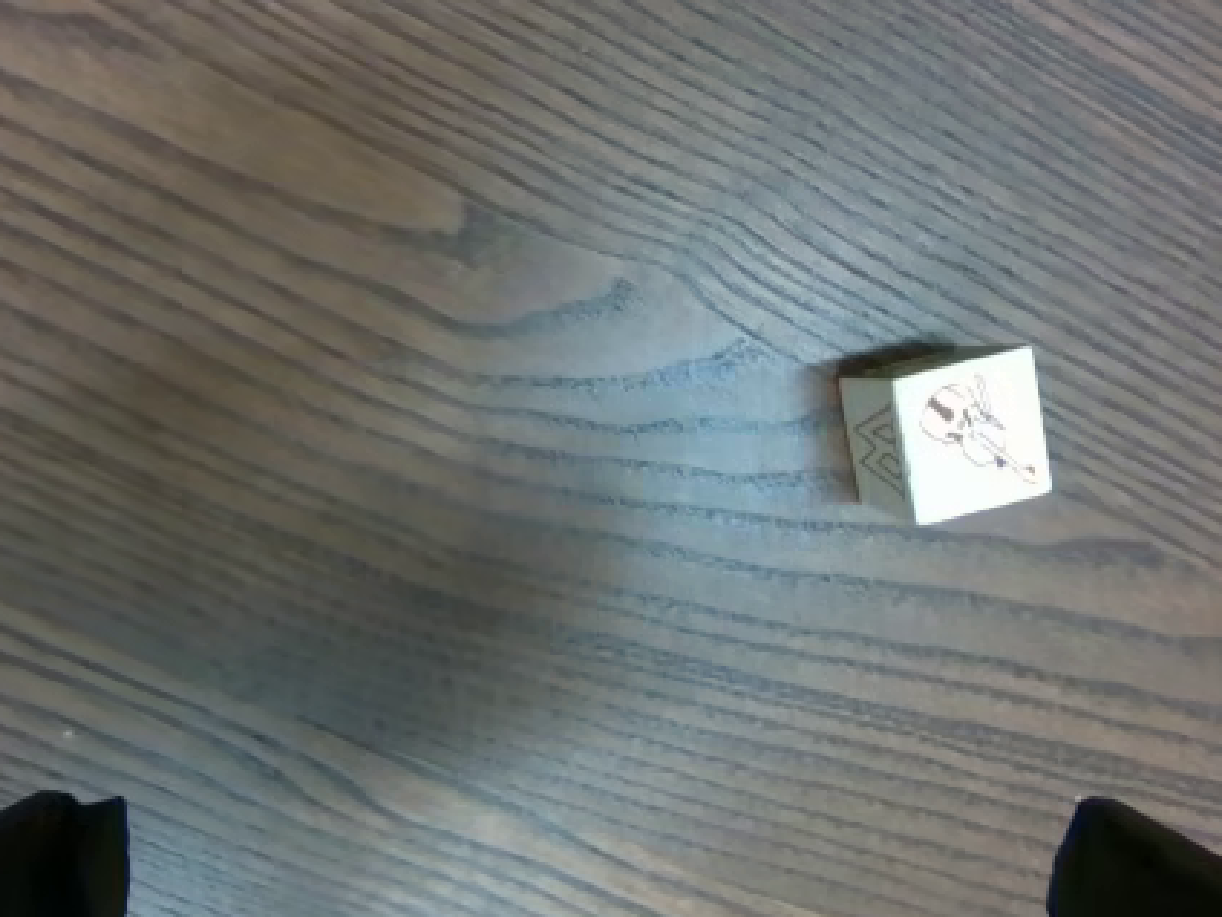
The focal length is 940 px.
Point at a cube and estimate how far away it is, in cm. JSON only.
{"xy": [943, 413], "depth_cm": 18.7}
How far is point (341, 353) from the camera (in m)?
0.204
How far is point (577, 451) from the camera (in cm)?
21.2
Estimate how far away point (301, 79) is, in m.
0.195
